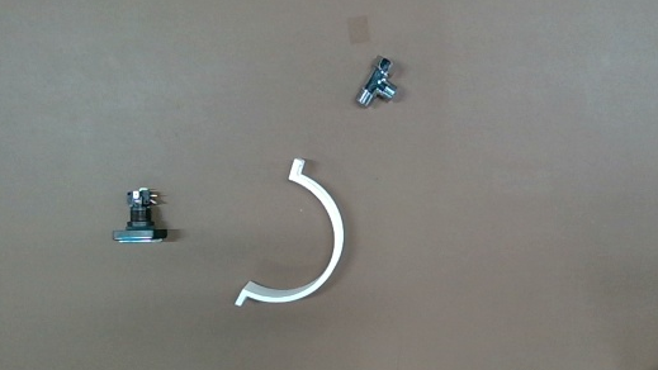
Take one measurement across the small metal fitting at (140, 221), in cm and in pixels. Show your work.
Real size ≈ 6.6 cm
Opposite edges: (140, 188), (140, 242)
Size in the image = 242 - 188 = 54 px
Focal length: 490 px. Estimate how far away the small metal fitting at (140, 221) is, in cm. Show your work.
Distance = focal length × real size / size in the image = 490 × 6.6 / 54 = 59.9 cm
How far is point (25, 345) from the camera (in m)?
0.631
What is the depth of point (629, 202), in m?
0.584
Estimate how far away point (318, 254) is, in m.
0.603
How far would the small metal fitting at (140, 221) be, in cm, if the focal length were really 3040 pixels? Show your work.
Distance = focal length × real size / size in the image = 3040 × 6.6 / 54 = 371.6 cm
